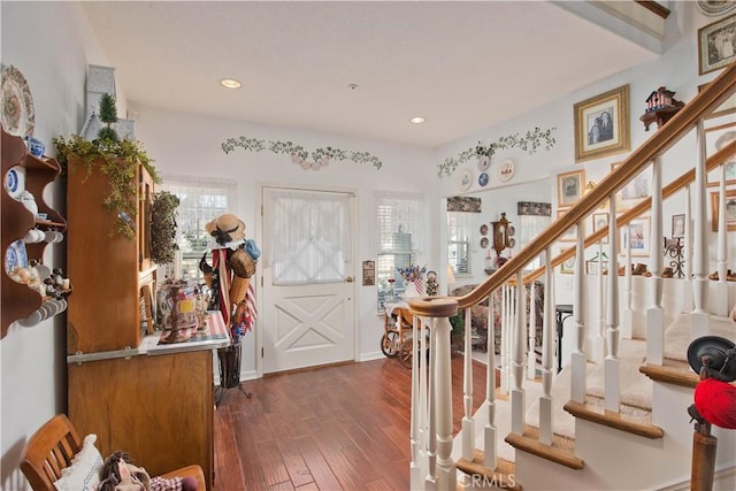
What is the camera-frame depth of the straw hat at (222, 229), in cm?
293.5
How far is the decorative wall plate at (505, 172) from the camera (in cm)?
367.8
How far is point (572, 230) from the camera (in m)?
2.971
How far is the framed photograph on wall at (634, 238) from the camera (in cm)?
252.0
